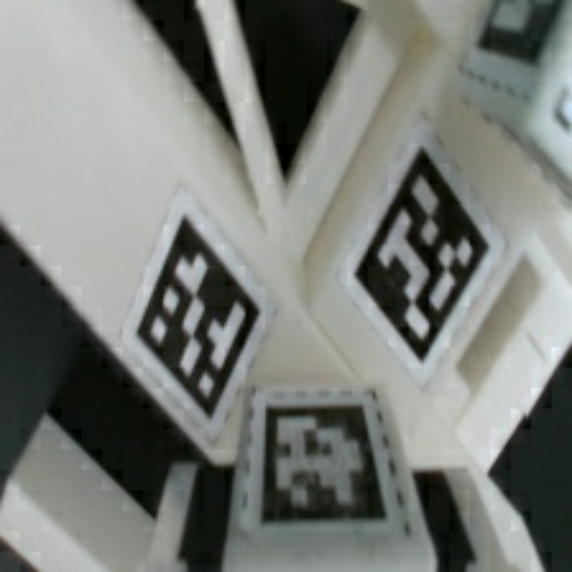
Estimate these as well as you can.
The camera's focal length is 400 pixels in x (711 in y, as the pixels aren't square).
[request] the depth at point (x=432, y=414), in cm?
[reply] Approximately 11.6 cm.
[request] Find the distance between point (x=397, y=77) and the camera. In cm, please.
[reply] I'd say 8.2 cm.
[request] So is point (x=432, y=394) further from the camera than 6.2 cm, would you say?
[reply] Yes
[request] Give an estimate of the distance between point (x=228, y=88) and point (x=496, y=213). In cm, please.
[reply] Around 5.6 cm, point to point.
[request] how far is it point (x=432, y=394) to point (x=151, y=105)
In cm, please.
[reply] About 6.8 cm.
